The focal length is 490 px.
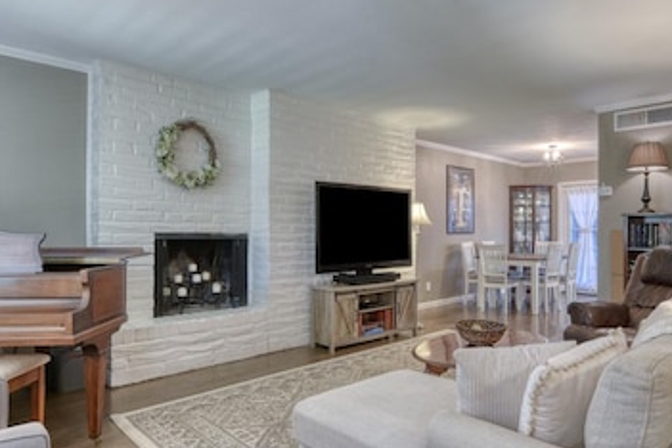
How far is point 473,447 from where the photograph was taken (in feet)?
4.03

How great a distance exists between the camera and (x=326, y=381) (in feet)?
11.9

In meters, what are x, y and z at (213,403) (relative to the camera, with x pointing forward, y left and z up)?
(3.28, 0.76, -1.16)

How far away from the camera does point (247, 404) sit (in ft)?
10.5

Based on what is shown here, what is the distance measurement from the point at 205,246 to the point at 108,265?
152 centimetres

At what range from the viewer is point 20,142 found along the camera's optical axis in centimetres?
370

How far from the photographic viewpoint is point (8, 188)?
12.0 feet

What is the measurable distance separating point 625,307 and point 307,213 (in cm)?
286

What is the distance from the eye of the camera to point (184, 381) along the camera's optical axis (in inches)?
149

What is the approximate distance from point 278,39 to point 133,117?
4.76 feet

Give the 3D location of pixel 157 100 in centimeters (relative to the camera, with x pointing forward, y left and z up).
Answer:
(410, 139, 99)

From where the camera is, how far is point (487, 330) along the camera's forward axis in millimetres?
2858

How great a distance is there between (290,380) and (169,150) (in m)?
2.04

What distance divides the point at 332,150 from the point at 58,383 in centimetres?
294

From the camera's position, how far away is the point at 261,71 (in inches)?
155

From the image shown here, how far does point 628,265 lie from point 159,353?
4.20 m

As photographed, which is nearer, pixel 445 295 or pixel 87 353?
pixel 87 353

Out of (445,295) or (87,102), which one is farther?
(445,295)

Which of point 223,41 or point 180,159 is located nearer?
point 223,41

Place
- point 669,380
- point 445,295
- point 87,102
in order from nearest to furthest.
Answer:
point 669,380 → point 87,102 → point 445,295

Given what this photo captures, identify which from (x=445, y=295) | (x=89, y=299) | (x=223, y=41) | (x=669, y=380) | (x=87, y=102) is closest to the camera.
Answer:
(x=669, y=380)

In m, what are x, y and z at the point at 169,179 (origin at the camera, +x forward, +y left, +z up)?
(4.12, 1.30, 0.36)

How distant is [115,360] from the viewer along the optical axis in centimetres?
371
